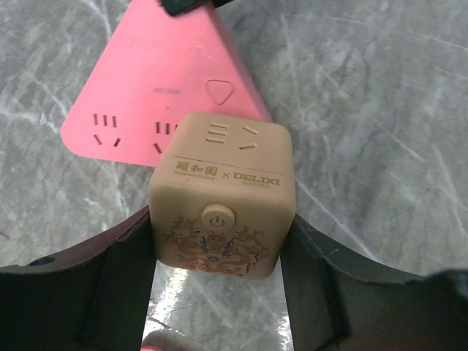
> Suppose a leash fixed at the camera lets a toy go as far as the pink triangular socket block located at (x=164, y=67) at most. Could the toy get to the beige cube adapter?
yes
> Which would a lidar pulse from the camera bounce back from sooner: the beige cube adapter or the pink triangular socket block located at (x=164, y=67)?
the beige cube adapter
